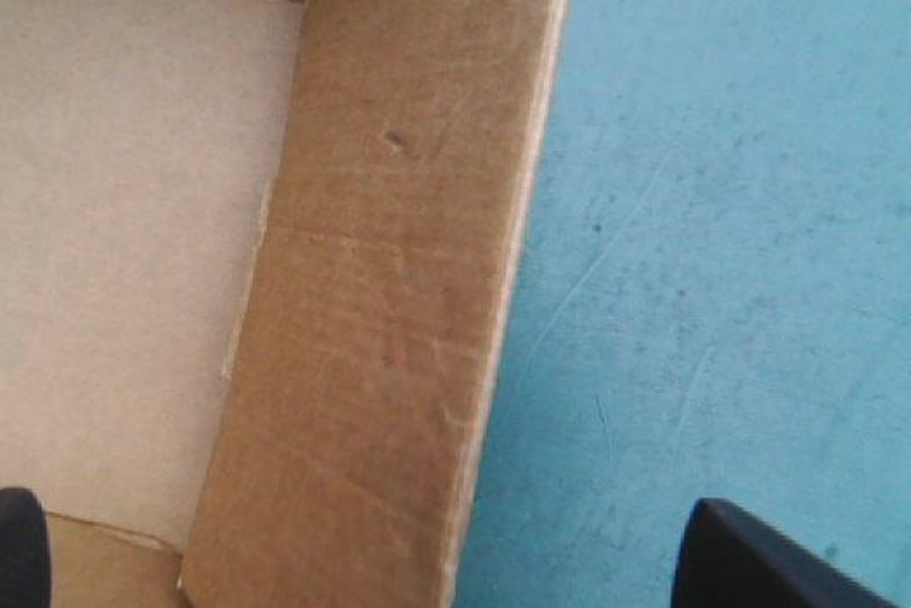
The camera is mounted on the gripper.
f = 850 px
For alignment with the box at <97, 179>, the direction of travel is left.
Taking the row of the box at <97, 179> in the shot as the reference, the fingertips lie below it.
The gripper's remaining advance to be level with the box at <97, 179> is 168 mm.
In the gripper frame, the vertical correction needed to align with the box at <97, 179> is 21 mm up.
